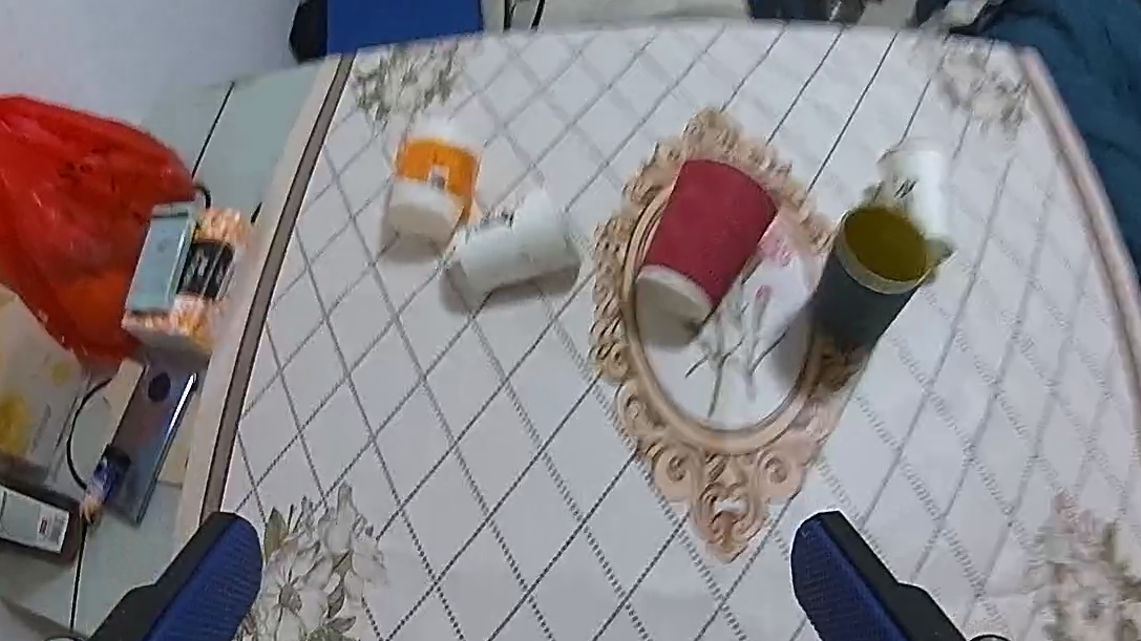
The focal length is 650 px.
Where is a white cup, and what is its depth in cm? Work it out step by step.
Position in the image: (529, 241)
Endpoints: (495, 211), (519, 281)
Size in the image = √((519 - 495)² + (281 - 211)²) = 74 px
Real size ≈ 6.0 cm
Depth = focal length × real size / size in the image = 650 × 6.0 / 74 = 52.7 cm
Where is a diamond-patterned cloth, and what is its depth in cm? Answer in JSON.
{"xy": [547, 601], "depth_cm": 43.3}
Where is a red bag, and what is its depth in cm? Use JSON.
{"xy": [57, 193], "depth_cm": 50.5}
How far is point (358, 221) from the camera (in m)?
0.61
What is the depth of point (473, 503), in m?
0.47
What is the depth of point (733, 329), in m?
0.50
